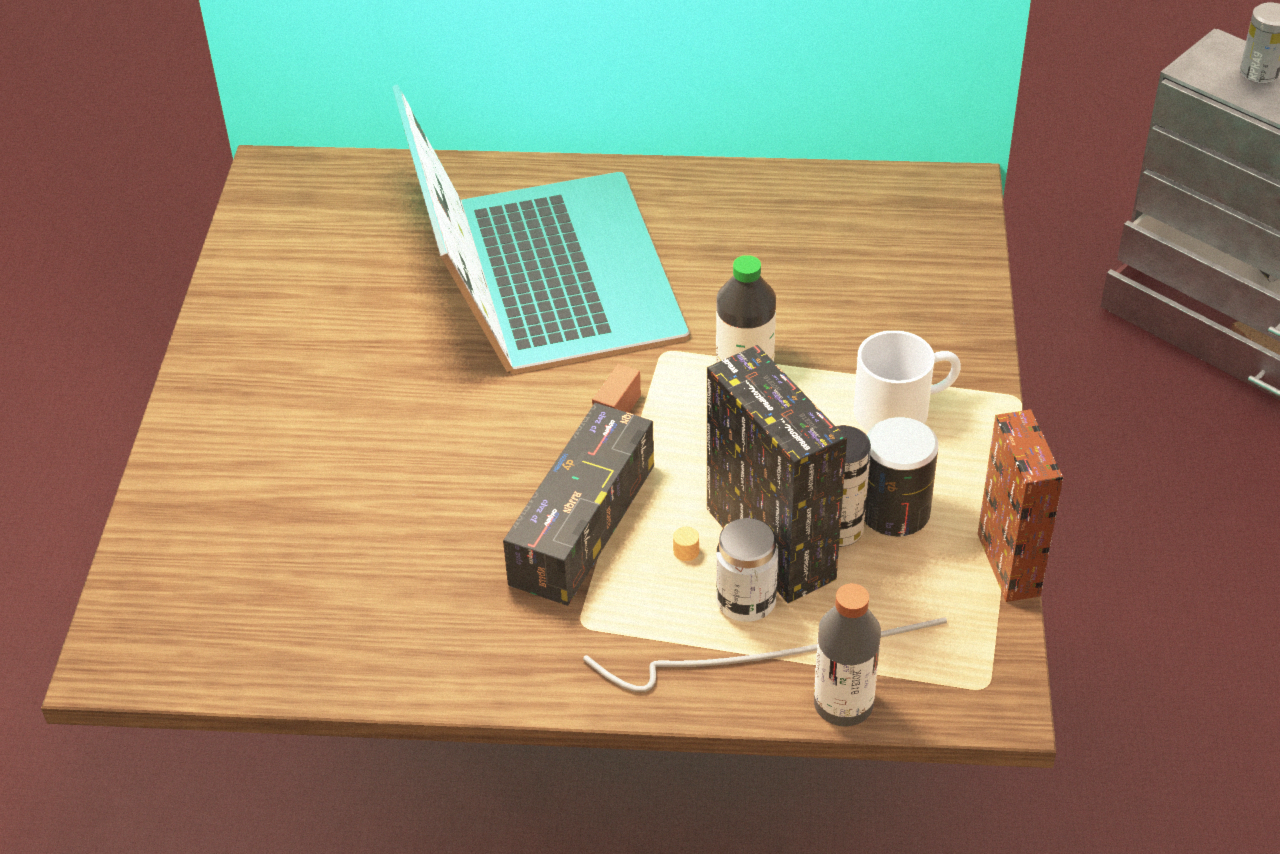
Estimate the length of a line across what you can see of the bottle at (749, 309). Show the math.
Actual span ≈ 6.4 cm
Endpoints: (716, 309), (775, 309)
Span in pixels = 775 - 716 = 59 px
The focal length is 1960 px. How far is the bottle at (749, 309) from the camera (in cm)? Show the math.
Depth = focal length × actual span / span in pixels = 1960 × 6.4 / 59 = 212.6 cm
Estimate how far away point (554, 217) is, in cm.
240.6
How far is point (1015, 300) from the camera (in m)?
3.679
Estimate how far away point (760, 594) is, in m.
1.933
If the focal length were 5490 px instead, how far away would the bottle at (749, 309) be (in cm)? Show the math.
Depth = focal length × actual span / span in pixels = 5490 × 6.4 / 59 = 595.5 cm
